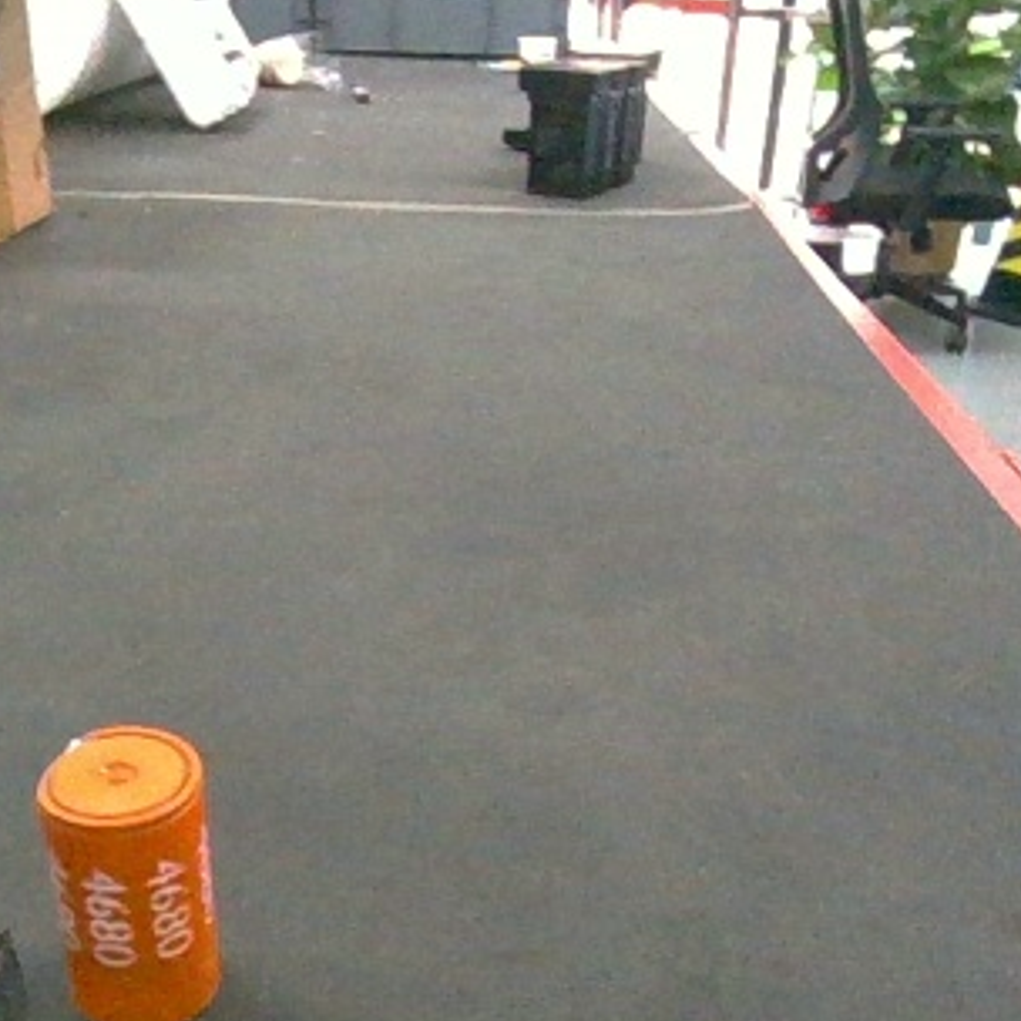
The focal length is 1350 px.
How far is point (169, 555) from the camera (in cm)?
68.5
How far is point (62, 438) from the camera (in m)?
0.827
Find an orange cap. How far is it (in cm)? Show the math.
Location: (125, 881)
Edge pixels: (59, 889), (213, 875)
Span in pixels = sqrt((213 - 59)^2 + (889 - 875)^2) = 155 px
Physical span ≈ 4.2 cm
Distance = focal length * physical span / span in pixels = 1350 * 4.2 / 155 = 36.6 cm
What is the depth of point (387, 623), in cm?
62.6
